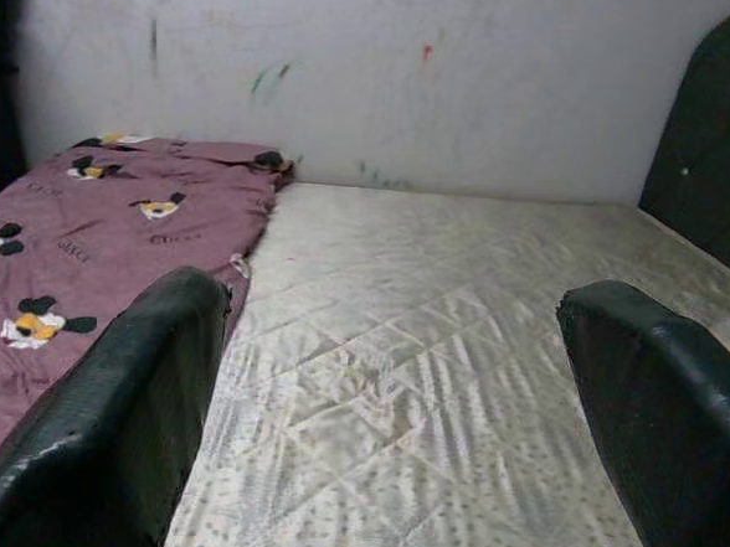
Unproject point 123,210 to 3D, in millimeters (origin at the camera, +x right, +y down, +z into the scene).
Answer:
(-534, -140, 1122)

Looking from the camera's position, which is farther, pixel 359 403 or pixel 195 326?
pixel 359 403

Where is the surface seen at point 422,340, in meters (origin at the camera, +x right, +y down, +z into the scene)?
(0.096, 0.111, 0.843)

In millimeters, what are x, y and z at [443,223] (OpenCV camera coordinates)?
(203, -126, 1310)

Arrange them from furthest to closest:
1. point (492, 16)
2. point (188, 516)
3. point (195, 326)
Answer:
1. point (492, 16)
2. point (188, 516)
3. point (195, 326)

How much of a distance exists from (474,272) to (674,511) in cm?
102.8

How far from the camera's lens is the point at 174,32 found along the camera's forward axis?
4.363ft

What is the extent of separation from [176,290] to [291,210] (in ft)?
4.026

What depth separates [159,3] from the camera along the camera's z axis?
129.9cm

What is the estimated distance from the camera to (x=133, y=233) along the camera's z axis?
1035 mm

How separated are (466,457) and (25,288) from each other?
0.748 m

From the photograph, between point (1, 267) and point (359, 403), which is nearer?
point (359, 403)

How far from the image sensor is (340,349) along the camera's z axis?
31.55 inches

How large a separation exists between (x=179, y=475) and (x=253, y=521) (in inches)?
19.94

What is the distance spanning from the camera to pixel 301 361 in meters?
0.764

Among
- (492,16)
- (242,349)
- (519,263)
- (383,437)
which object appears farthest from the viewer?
(492,16)

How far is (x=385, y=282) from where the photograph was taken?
1.004m

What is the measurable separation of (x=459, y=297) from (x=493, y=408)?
30.3 cm

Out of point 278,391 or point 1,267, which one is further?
point 1,267

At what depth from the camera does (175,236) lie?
3.399ft

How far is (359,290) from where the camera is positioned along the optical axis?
0.965 m

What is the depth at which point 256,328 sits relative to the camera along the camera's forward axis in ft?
2.725
